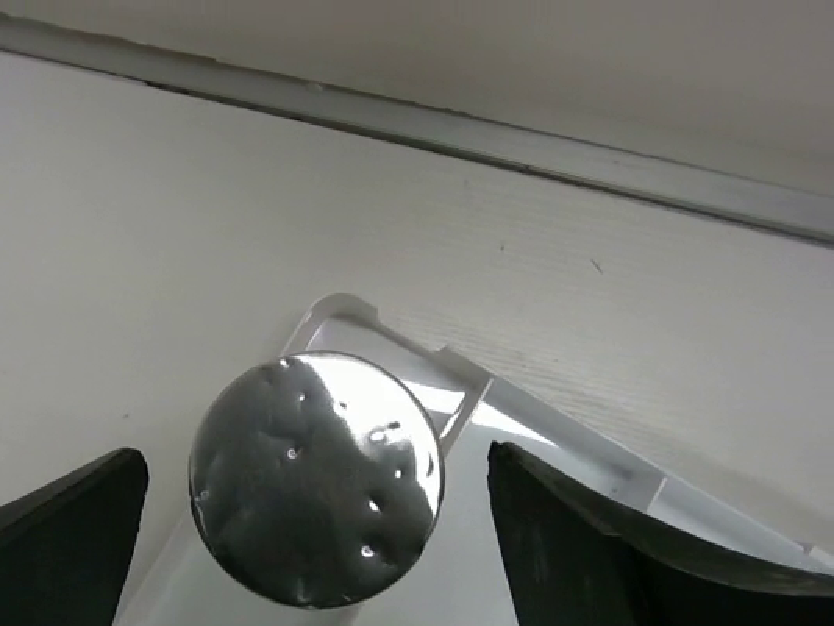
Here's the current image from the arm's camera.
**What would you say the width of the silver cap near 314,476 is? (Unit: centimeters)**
Around 5.7 centimeters across.

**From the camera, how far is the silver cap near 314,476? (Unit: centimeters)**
About 13.5 centimeters from the camera.

